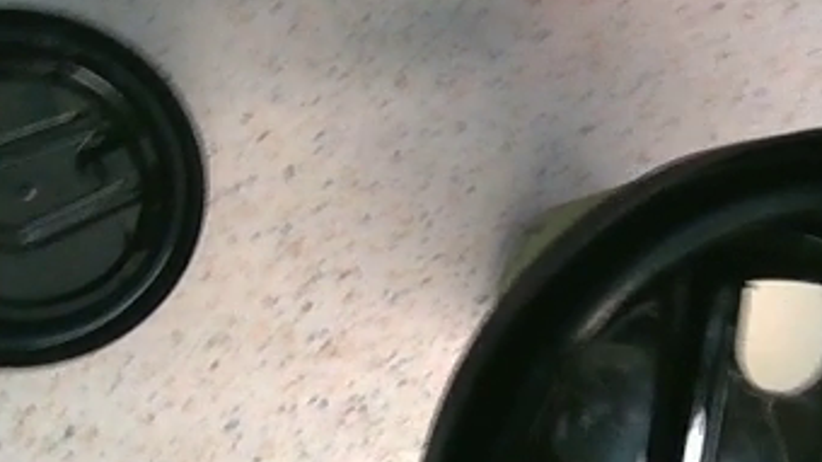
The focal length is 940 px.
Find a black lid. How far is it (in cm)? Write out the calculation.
Pixel: (8, 165)
Endpoints: (6, 8), (6, 366)
Size in the image = 366 − 8 = 358 px
Physical size ≈ 8.8 cm
Depth = focal length × physical size ÷ size in the image = 940 × 8.8 ÷ 358 = 23.1 cm
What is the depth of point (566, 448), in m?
0.12
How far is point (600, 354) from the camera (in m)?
0.12
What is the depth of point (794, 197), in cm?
9.8
